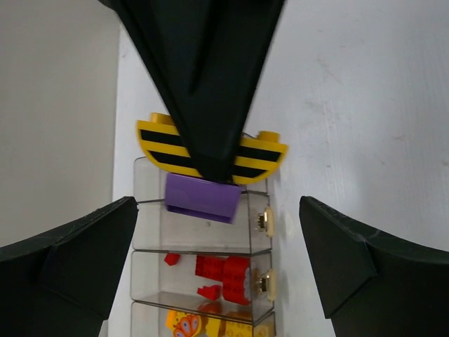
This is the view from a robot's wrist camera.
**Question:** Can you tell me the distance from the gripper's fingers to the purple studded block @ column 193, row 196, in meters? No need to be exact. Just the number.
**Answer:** 0.03

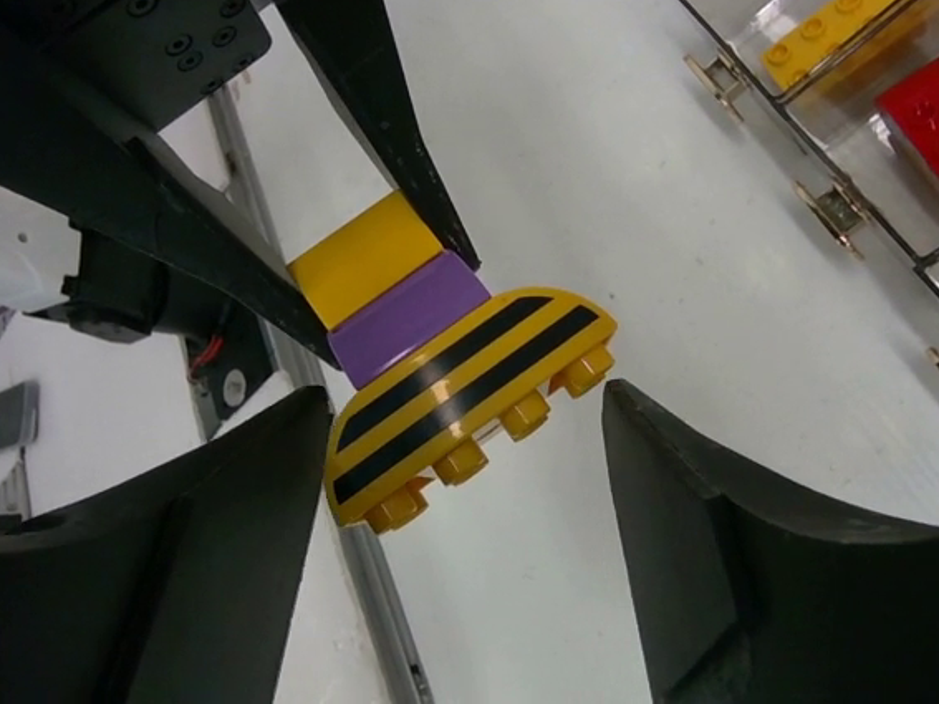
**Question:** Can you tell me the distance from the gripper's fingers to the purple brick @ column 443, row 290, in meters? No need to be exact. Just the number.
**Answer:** 0.03

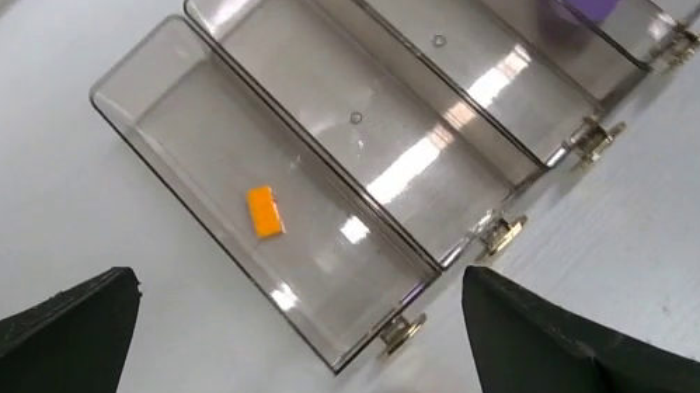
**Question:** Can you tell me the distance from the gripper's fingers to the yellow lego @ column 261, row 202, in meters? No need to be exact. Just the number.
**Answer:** 0.22

